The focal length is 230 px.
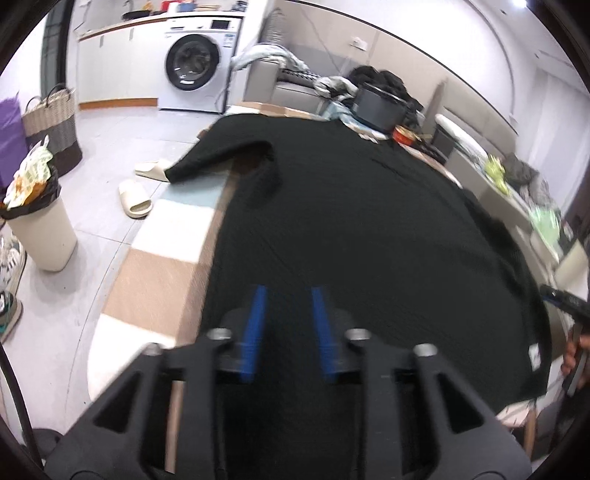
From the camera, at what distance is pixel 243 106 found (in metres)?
0.637

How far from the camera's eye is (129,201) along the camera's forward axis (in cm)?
86.9

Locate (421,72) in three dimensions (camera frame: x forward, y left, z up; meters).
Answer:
(2.029, -1.767, 2.077)

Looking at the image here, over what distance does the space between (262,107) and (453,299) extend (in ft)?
2.376

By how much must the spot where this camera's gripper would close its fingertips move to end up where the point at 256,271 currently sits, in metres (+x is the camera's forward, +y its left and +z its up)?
(0.069, 0.026, -0.001)

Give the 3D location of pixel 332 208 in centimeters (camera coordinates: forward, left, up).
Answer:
(29.8, -6.0, 3.1)

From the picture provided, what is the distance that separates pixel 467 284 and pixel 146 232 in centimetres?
43.5

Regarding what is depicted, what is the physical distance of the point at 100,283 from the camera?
0.618m

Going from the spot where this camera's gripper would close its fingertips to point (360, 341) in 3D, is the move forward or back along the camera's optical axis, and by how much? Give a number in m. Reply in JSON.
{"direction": "back", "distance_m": 0.056}

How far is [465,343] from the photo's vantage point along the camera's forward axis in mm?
186

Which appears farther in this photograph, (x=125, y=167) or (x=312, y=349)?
(x=125, y=167)

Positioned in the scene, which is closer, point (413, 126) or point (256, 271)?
point (256, 271)

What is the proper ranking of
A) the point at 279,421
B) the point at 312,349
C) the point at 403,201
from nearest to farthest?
the point at 279,421, the point at 312,349, the point at 403,201

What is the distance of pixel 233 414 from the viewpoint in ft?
0.359

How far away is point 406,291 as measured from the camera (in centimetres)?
22.6

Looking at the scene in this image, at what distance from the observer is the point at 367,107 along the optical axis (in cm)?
112.6

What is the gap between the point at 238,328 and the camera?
8.9 cm

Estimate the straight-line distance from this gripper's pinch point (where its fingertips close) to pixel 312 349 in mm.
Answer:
66

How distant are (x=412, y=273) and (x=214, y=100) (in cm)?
219.9

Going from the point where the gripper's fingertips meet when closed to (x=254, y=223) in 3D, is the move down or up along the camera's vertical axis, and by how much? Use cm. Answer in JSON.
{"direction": "up", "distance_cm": 4.4}

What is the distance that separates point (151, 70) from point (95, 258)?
2110 mm

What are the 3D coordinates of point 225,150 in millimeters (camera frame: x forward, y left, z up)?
(313, 90, 119)

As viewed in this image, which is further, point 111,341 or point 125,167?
point 125,167

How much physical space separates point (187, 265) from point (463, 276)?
0.377m

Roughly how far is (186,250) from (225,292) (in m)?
0.069

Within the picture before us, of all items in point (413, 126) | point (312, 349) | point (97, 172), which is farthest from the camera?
point (413, 126)

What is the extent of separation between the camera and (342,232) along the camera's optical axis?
267mm
